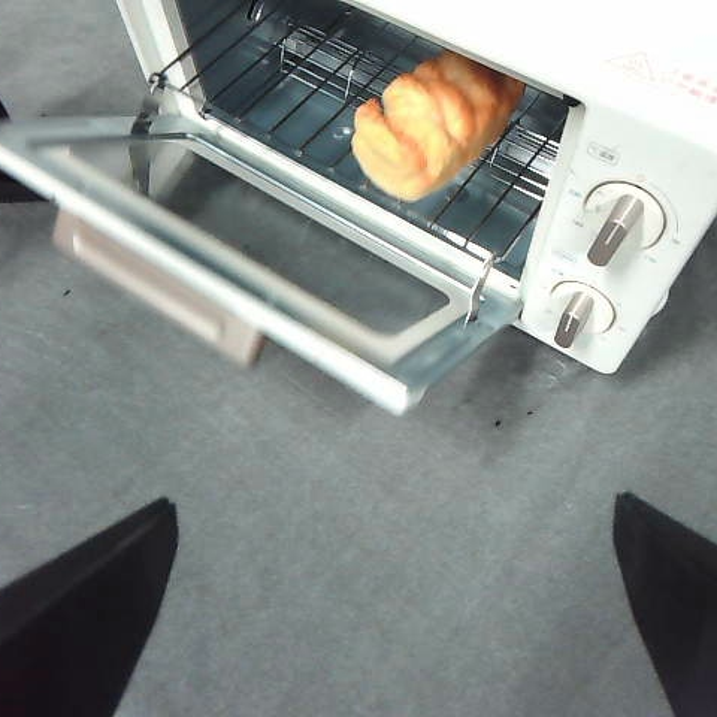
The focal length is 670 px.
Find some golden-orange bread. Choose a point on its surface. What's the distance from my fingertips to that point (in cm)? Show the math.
Where the fingertips would meet: at (401, 518), depth ≈ 12.3 cm
Golden-orange bread: at (448, 108), depth ≈ 35.7 cm
Forward = object depth − fingertip depth = 35.7 − 12.3 = 23.4 cm
Right of the fingertips ≈ 2.7 cm
Down from the fingertips ≈ -16.1 cm
Distance = √(forward² + right² + down²) = √(23.4² + 2.7² + (-16.1)²) = 28.5 cm
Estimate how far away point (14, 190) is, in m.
0.47
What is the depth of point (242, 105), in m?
0.51
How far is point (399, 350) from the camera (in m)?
0.34
